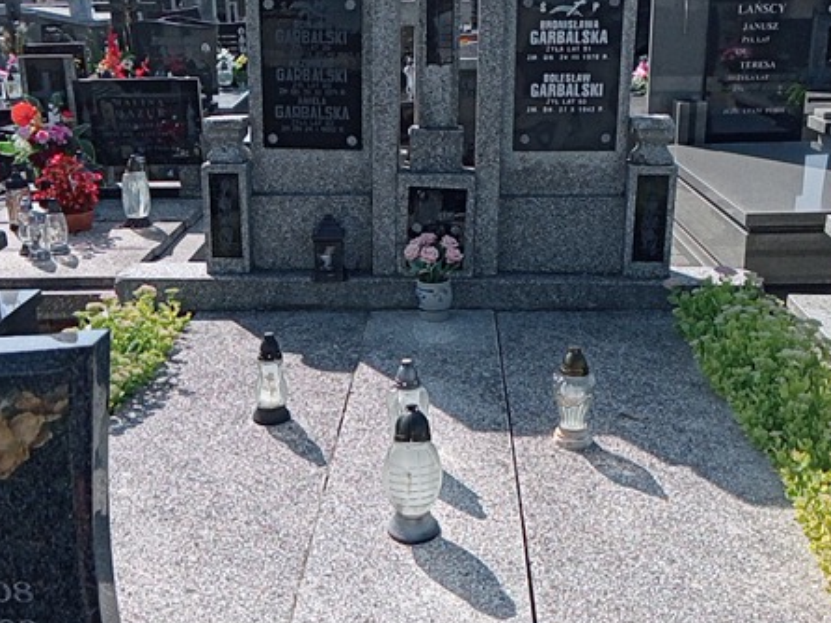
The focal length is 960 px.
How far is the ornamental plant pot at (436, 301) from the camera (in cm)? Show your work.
Endpoints: (433, 282), (433, 321)
Actual span ≈ 14.9 cm
Span in pixels = 321 - 282 = 39 px
Depth = focal length · actual span / span in pixels = 960 · 14.9 / 39 = 366.8 cm
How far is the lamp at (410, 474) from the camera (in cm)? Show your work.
Endpoints: (412, 404), (412, 545)
Actual span ≈ 32.0 cm
Span in pixels = 545 - 404 = 141 px
Depth = focal length · actual span / span in pixels = 960 · 32.0 / 141 = 217.9 cm
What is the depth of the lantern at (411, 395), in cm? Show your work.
Endpoints: (409, 357), (395, 426)
Actual span ≈ 18.4 cm
Span in pixels = √((409 - 395)² + (426 - 357)²) = 70 px
Depth = focal length · actual span / span in pixels = 960 · 18.4 / 70 = 252.3 cm
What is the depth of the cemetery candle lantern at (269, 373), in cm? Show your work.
Endpoints: (272, 332), (271, 426)
Actual span ≈ 26.6 cm
Span in pixels = √((272 - 271)² + (426 - 332)²) = 94 px
Depth = focal length · actual span / span in pixels = 960 · 26.6 / 94 = 271.7 cm
